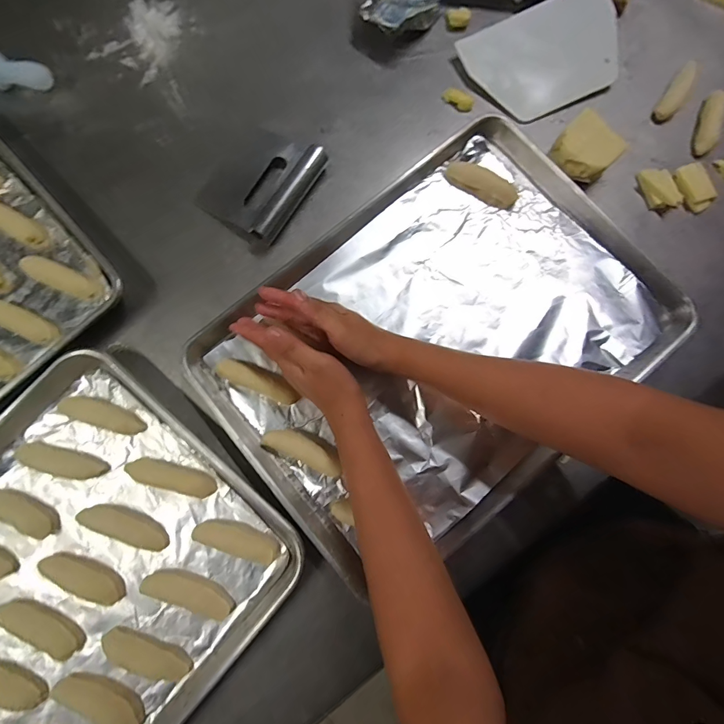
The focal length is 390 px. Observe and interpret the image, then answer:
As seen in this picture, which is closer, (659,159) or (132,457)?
(132,457)

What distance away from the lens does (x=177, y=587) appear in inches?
14.44

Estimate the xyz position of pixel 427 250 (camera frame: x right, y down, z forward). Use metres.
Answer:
(0.074, -0.127, 0.439)

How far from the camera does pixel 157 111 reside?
18.44 inches

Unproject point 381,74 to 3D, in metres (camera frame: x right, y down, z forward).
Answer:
(0.024, -0.357, 0.479)

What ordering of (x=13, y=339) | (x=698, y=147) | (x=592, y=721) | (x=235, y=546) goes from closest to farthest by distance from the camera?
1. (x=592, y=721)
2. (x=235, y=546)
3. (x=13, y=339)
4. (x=698, y=147)

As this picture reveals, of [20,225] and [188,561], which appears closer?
[188,561]

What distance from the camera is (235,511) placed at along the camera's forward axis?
394 millimetres

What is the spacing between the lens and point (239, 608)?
0.381 meters

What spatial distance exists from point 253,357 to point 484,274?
273mm

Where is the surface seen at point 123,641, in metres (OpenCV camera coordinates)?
(-0.225, 0.264, 0.365)

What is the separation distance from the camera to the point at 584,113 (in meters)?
0.411

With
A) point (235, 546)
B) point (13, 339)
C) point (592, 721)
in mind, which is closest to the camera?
point (592, 721)

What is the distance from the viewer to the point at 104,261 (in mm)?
411

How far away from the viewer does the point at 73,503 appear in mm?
401

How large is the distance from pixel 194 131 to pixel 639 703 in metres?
0.626

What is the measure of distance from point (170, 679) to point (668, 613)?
41.6cm

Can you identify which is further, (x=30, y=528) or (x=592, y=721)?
(x=30, y=528)

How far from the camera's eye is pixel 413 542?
31.9cm

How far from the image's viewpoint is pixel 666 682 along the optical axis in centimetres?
19.4

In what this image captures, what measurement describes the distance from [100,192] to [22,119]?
5.62 inches

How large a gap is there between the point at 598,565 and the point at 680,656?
5.36 inches

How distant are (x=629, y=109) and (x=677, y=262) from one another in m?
0.202
